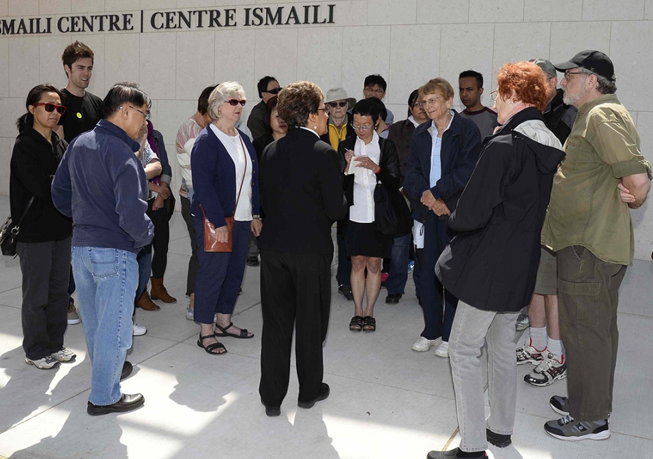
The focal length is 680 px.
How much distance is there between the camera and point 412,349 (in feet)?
15.6

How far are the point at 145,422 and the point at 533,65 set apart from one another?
2686 mm

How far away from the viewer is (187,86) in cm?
970

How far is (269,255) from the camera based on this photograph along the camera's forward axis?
3594 mm

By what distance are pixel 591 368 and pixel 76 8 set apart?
9671mm

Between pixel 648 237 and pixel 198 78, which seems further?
pixel 198 78

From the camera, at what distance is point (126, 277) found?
3.64 m

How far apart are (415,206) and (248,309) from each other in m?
1.82

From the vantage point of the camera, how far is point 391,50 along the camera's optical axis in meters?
8.28

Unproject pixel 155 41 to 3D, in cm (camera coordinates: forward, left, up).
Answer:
(989, 247, 271)

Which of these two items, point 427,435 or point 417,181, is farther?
point 417,181

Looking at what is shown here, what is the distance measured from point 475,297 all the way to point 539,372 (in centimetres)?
152

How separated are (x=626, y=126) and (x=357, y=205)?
2.23m

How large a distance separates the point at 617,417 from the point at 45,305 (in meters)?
3.46

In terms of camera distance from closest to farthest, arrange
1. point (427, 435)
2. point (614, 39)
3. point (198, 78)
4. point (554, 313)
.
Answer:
1. point (427, 435)
2. point (554, 313)
3. point (614, 39)
4. point (198, 78)

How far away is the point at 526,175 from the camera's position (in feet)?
9.66

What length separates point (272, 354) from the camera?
368 centimetres

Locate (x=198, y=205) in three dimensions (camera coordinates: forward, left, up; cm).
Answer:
(457, 84, 16)

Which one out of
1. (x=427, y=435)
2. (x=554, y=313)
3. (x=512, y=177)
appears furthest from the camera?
(x=554, y=313)

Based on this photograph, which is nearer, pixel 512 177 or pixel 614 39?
pixel 512 177

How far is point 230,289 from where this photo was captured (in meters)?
4.88

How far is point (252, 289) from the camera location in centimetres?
626

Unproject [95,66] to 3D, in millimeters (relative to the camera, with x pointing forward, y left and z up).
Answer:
(10390, 3466, 2460)
